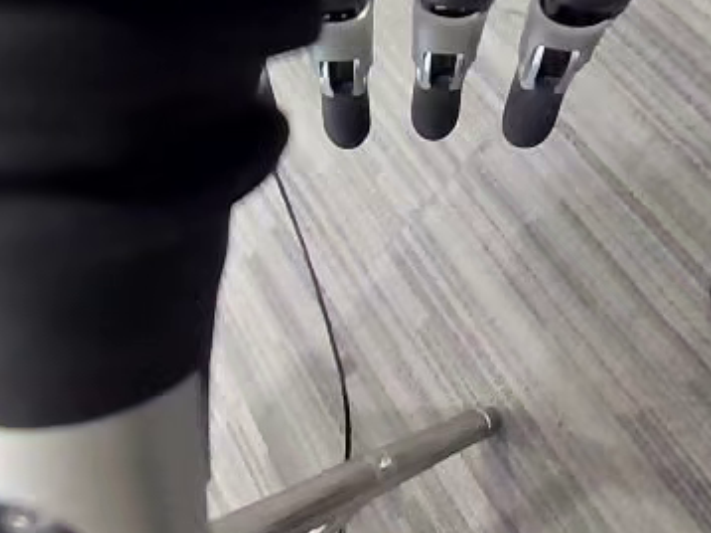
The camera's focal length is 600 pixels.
Between the spot at pixel x=541, y=317 and the steel table leg at x=314, y=508, the more distant from the lens is the spot at pixel x=541, y=317.
The camera depth at the spot at pixel x=288, y=217 is 82.8 cm.
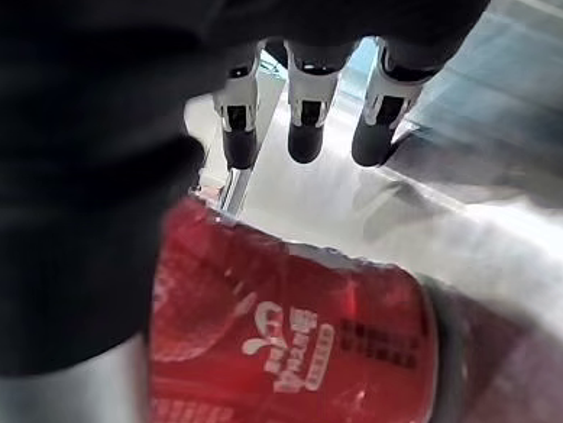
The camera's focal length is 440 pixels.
The camera depth at the spot at pixel x=110, y=254 is 5.8 cm.
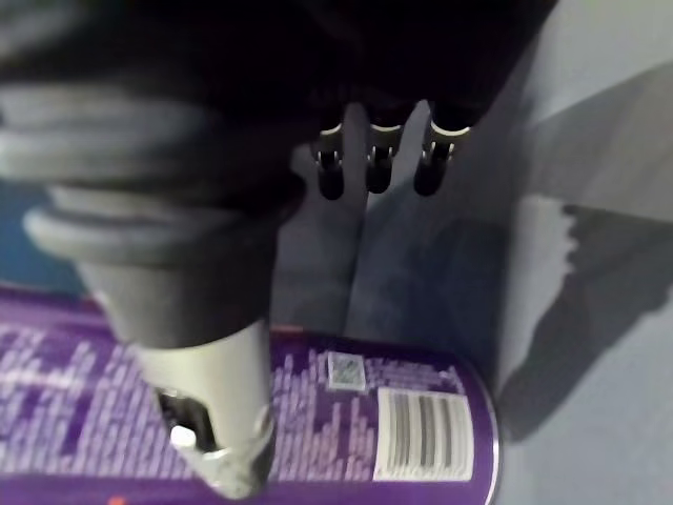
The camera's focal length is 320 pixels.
The camera depth at the can at x=347, y=422 is 10.0 cm.
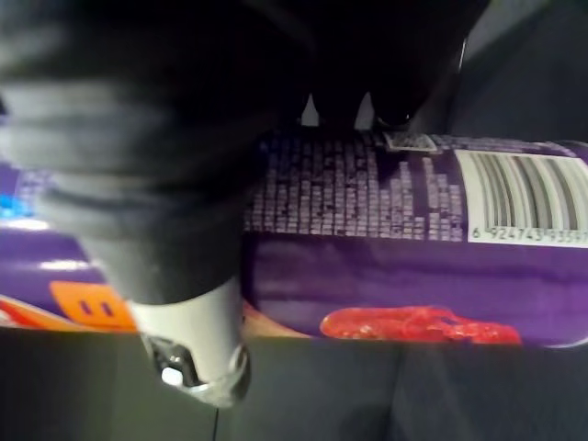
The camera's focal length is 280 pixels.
The camera depth at the spot at pixel x=69, y=175 is 4.7 cm.
